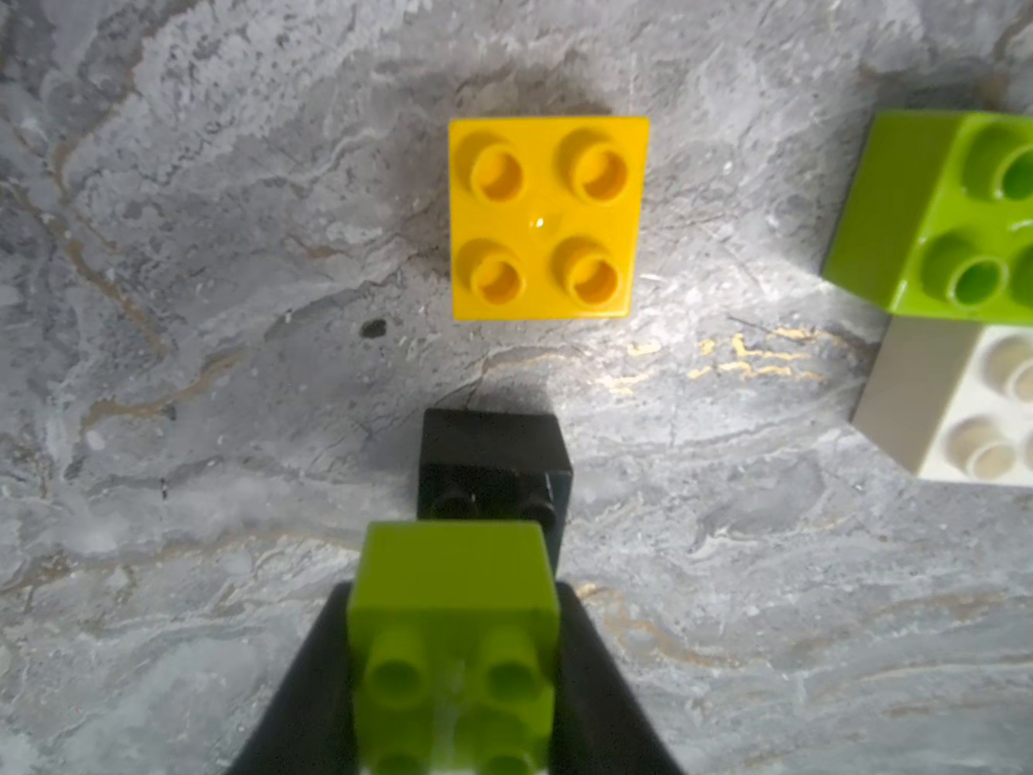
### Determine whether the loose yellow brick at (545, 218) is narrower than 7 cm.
Yes

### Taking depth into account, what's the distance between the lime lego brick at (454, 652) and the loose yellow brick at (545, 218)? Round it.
The distance is about 6 cm.

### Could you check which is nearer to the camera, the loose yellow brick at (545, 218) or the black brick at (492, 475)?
The loose yellow brick, it seems.

